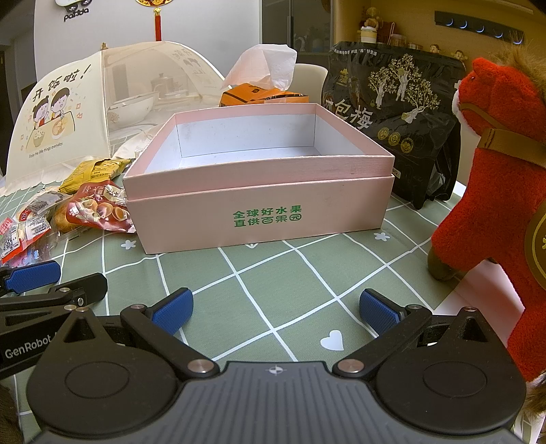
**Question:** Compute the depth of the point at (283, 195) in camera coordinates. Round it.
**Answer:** Roughly 17 centimeters.

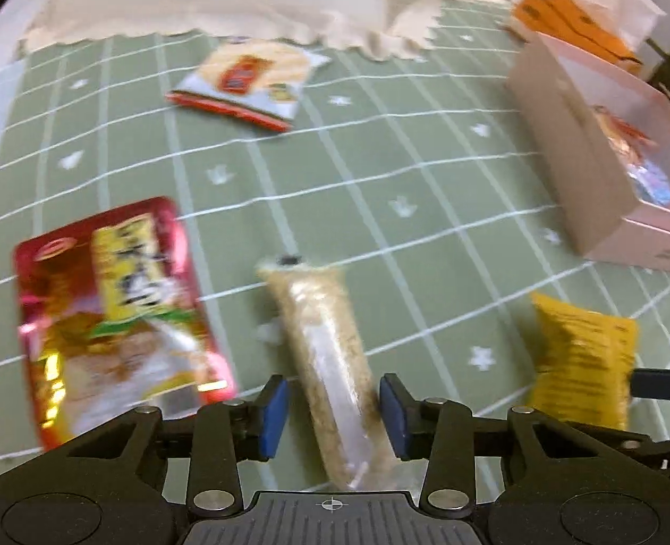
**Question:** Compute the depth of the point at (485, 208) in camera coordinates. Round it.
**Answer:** Roughly 24 centimeters.

